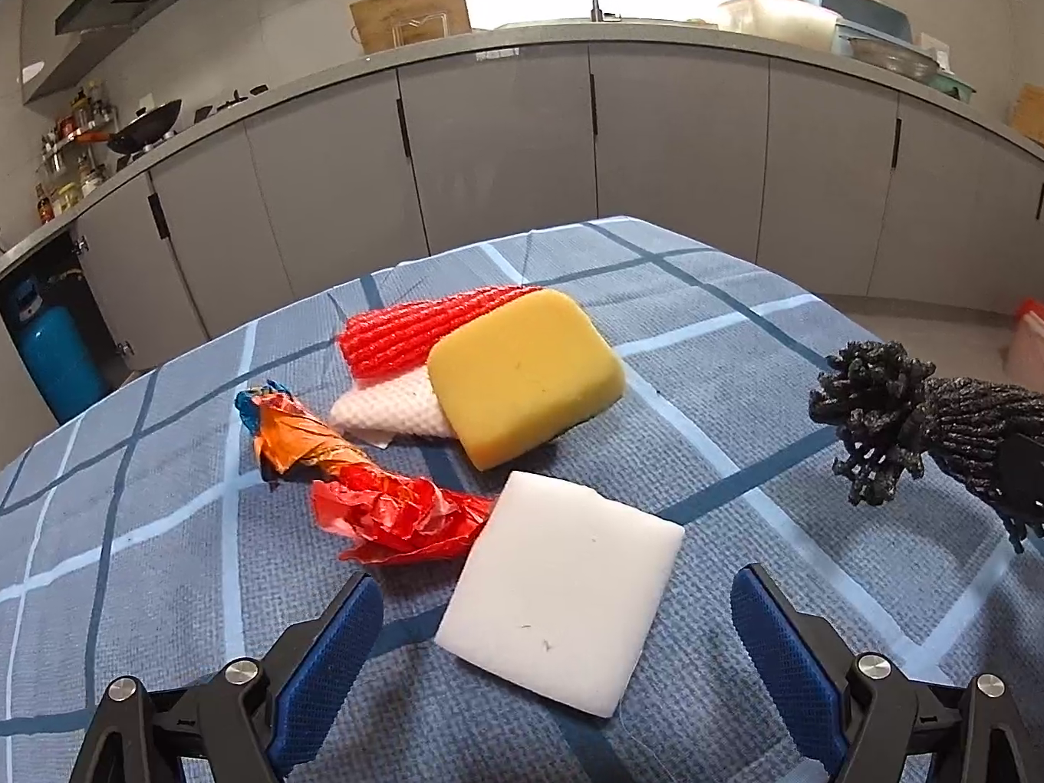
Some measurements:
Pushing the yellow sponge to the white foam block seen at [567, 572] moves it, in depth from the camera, closer
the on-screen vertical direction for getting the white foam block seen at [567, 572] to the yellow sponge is up
